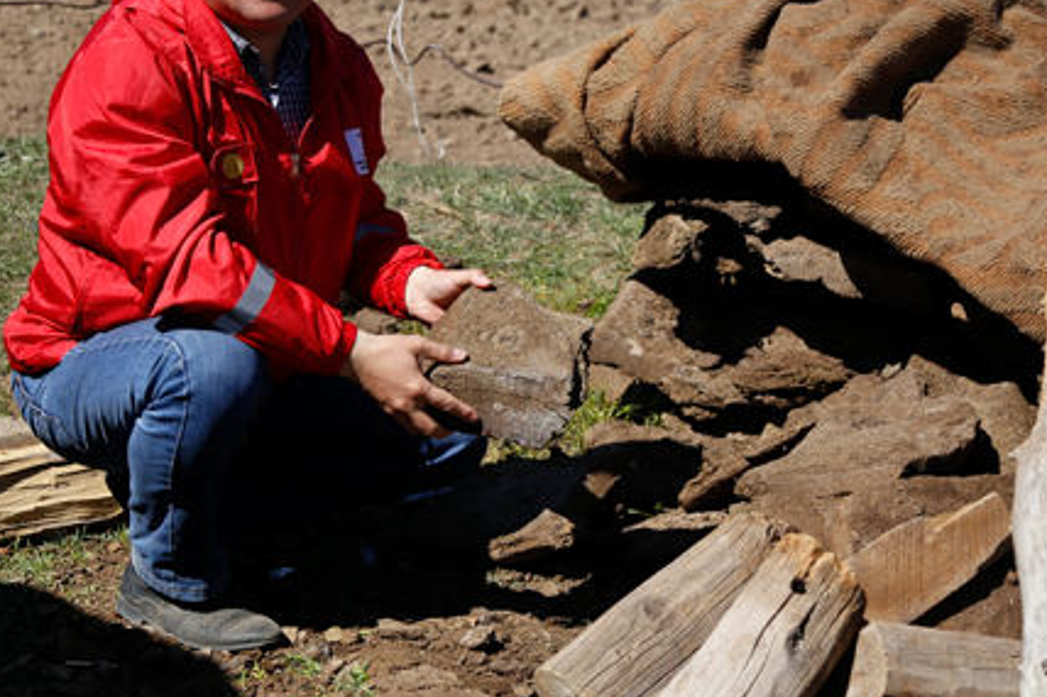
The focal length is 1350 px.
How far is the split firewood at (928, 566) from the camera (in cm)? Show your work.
Opposite edges: (863, 615), (1010, 511)
Actual size ≈ 32.7 cm
Size in the image = √((1010 - 863)² + (615 - 511)²) = 180 px
Distance = focal length × actual size / size in the image = 1350 × 32.7 / 180 = 245.3 cm
